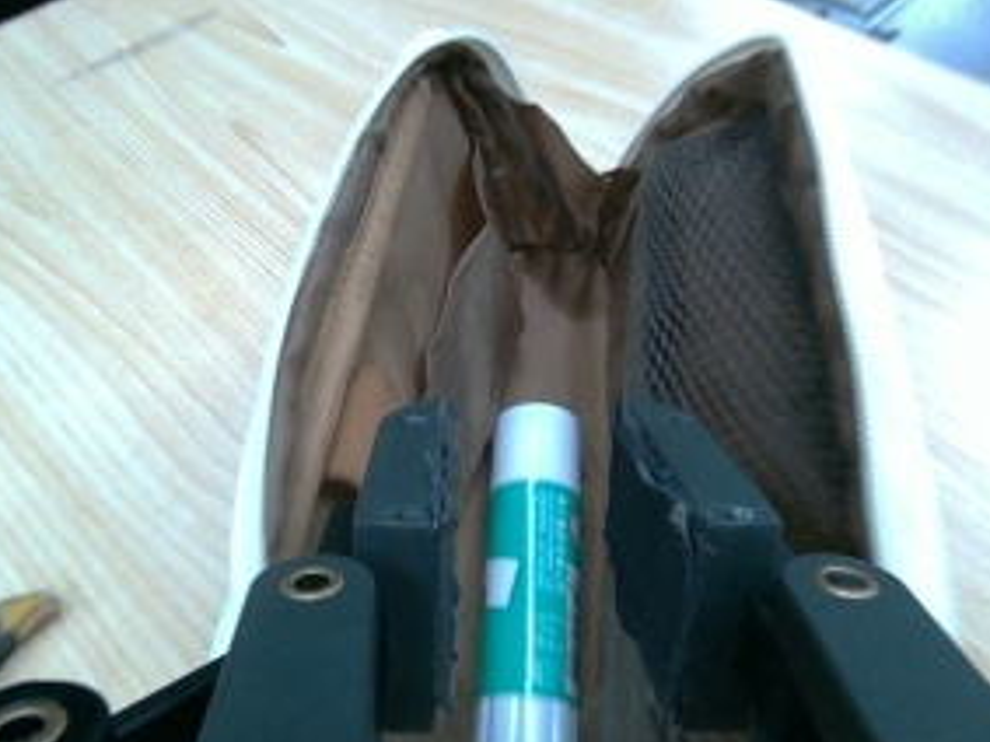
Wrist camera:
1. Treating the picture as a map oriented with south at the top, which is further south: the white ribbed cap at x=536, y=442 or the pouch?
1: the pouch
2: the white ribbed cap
1: the pouch
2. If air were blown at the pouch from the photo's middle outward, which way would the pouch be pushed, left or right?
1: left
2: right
2: right
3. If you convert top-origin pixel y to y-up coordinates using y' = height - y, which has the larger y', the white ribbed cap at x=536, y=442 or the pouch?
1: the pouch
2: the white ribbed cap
1: the pouch
